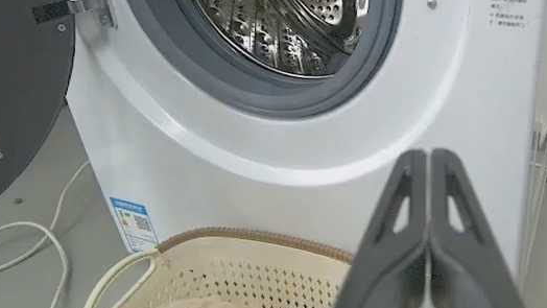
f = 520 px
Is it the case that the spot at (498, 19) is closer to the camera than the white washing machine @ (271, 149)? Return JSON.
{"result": true}
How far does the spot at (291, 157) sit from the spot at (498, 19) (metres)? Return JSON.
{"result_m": 0.305}
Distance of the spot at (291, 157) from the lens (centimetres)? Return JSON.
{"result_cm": 62.4}
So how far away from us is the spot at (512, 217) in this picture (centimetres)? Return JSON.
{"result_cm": 47.7}
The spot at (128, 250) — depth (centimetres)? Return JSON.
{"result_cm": 90.7}
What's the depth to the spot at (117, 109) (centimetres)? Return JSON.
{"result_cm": 72.6}
